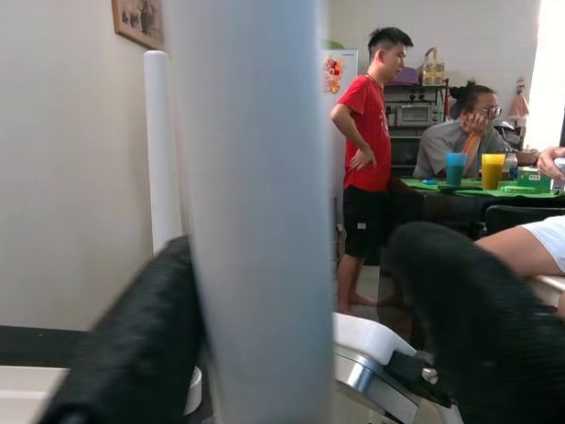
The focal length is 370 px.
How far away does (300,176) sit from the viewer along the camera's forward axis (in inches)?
2.79

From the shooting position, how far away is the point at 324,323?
8.2 centimetres

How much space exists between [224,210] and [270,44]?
30mm

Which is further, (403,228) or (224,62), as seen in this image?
(403,228)

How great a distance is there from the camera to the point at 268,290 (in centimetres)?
7.4

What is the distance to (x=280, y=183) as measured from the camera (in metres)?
0.069

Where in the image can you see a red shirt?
[368, 138]

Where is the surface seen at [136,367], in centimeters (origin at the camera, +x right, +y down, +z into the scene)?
(-2.6, 2.8, 6.8)

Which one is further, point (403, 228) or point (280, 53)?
point (403, 228)

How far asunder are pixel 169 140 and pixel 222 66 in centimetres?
42.4

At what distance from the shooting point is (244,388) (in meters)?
0.077

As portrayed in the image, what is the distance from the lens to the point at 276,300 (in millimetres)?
74

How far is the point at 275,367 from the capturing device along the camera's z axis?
0.252 feet

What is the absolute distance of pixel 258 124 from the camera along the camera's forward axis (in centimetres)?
6.6

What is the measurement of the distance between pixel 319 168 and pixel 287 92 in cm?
1.6

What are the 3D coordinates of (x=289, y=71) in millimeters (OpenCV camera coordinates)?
(1, -25, 66)
